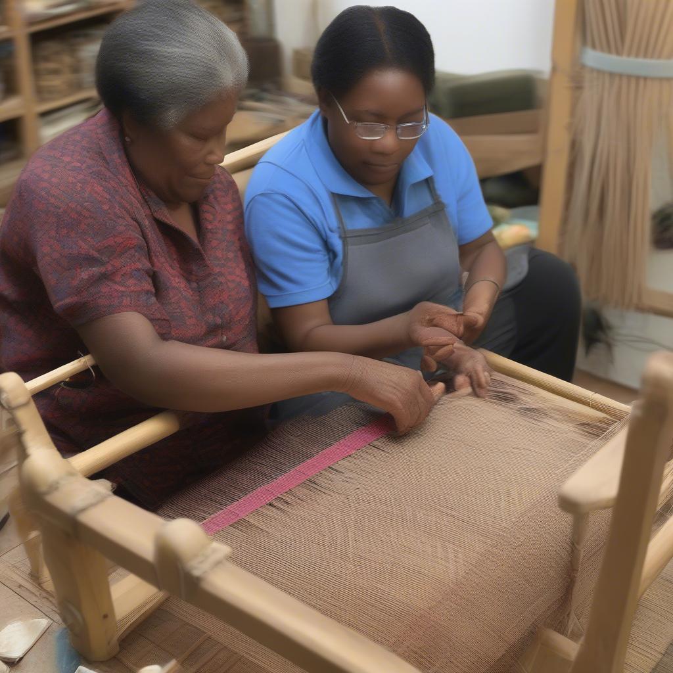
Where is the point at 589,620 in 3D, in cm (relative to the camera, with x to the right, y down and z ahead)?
(28, 31, 95)

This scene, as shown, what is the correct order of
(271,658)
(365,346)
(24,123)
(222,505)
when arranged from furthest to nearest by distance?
(24,123)
(365,346)
(222,505)
(271,658)

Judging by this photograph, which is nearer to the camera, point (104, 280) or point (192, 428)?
point (104, 280)

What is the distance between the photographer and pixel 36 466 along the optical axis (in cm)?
97

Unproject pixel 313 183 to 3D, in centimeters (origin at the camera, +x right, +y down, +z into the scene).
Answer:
(-4, -29, 165)

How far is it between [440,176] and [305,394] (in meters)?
0.63

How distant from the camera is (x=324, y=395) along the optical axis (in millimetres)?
1648

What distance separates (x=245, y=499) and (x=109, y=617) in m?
0.27

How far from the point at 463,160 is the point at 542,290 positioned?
0.44m

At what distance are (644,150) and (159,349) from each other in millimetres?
1664

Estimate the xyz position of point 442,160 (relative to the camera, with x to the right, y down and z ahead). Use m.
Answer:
(0.22, -0.37, 1.82)

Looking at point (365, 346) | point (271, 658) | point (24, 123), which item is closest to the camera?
point (271, 658)

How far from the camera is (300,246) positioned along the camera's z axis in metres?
1.62

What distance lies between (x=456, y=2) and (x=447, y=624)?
7.73 ft

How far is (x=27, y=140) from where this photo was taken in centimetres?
308

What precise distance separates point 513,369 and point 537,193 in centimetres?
134

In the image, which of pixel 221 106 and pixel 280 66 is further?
pixel 280 66

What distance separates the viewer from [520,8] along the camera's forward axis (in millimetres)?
2768

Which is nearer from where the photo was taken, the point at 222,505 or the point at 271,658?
the point at 271,658

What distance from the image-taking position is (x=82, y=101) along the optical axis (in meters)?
3.27

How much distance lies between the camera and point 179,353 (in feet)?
4.25

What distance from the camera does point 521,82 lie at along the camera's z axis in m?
2.79

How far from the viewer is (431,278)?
1.79m
